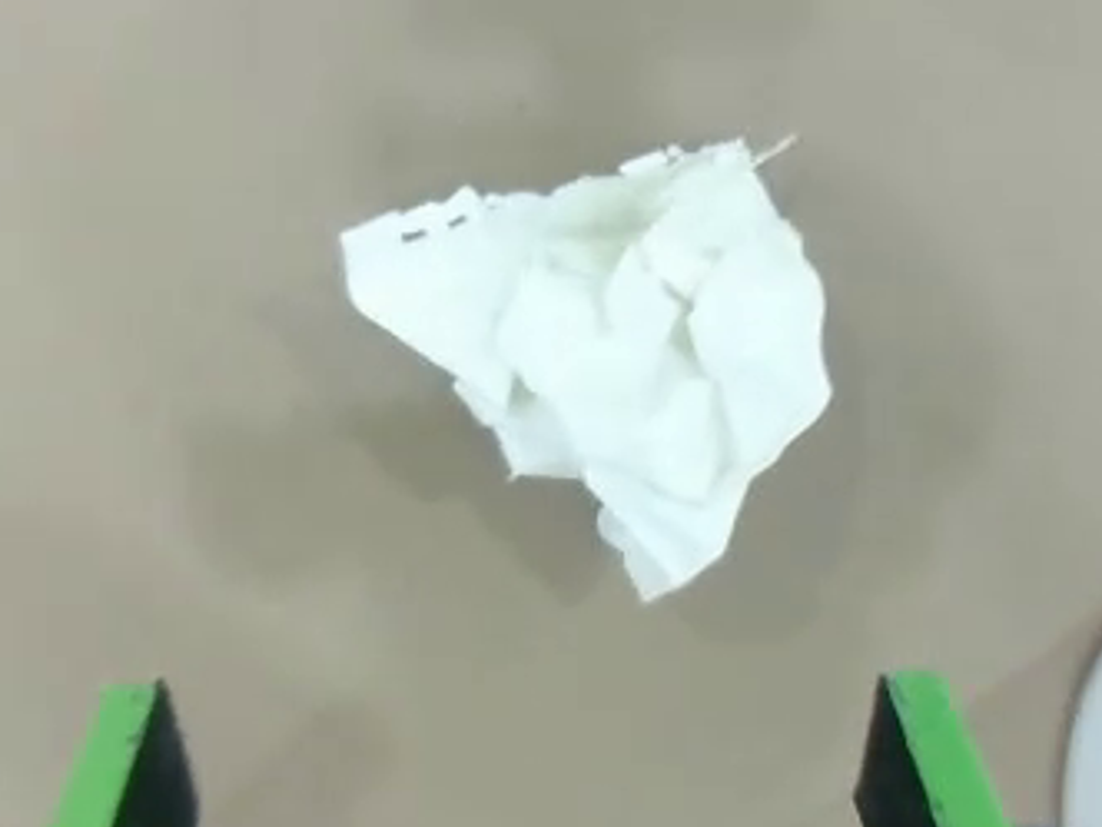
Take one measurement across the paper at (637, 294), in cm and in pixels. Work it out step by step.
Actual span ≈ 6.7 cm
Opposite edges: (494, 429), (758, 181)
Span in the image = √((758 - 494)² + (429 - 181)²) = 362 px
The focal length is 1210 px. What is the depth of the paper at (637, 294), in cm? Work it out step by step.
Distance = focal length · actual span / span in the image = 1210 · 6.7 / 362 = 22.4 cm
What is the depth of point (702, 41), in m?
0.228
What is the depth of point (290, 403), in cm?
24.0
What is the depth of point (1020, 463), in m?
0.253
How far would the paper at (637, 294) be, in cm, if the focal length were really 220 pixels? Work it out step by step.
Distance = focal length · actual span / span in the image = 220 · 6.7 / 362 = 4.1 cm
